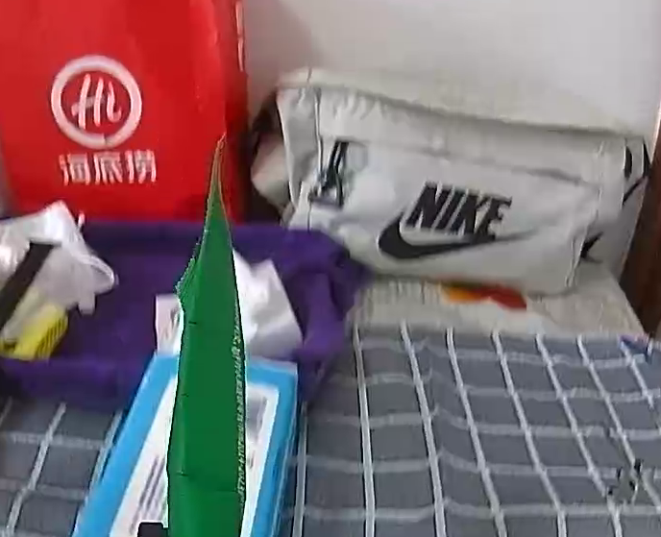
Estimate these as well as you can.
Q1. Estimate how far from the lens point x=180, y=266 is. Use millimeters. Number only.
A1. 523

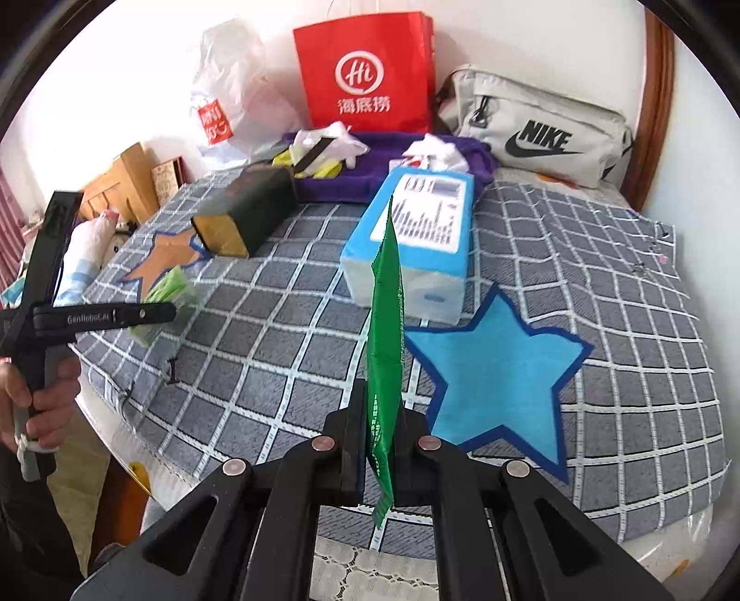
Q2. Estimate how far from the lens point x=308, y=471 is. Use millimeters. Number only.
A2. 66

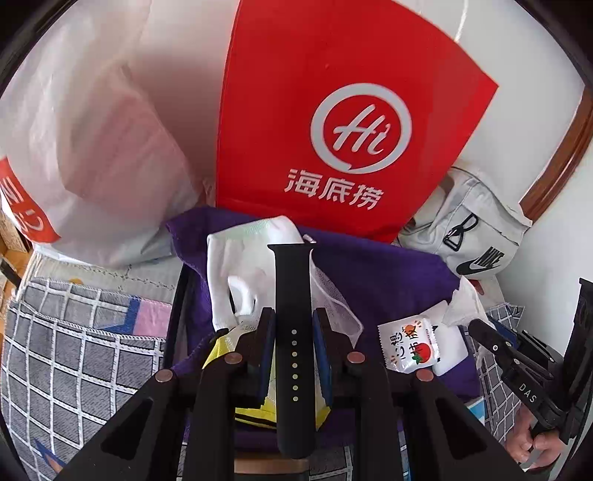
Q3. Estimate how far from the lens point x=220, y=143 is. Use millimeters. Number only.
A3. 167

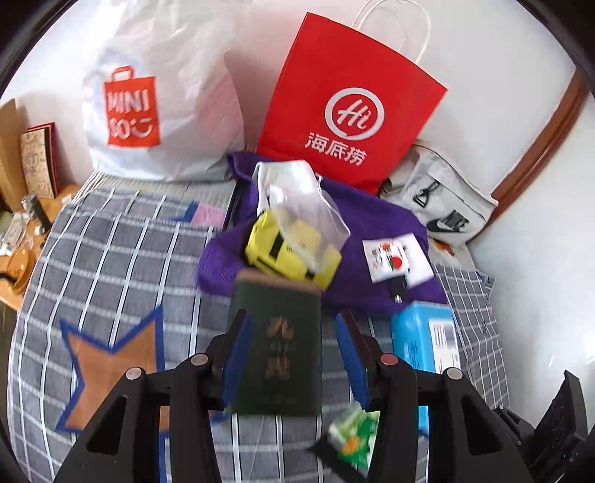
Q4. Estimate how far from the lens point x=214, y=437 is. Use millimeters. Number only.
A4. 152

